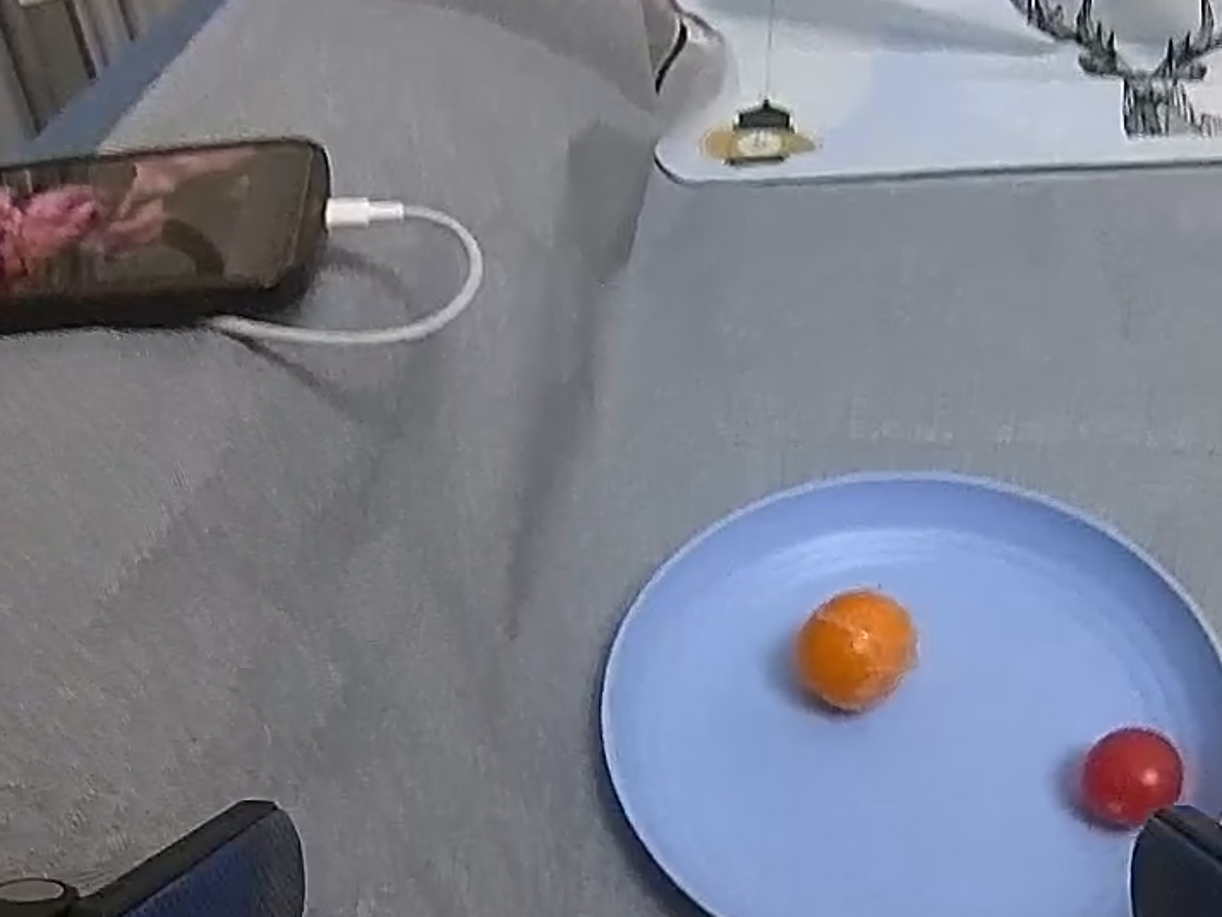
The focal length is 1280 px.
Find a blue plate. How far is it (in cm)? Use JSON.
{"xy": [762, 873], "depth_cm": 35.9}
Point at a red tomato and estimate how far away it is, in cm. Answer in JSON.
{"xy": [1130, 777], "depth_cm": 36.1}
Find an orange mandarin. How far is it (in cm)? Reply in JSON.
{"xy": [857, 651], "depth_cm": 39.0}
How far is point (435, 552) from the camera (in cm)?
37.0
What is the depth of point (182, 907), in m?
0.11
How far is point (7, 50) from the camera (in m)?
0.77
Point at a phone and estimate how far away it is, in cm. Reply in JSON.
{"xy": [66, 239], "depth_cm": 32.2}
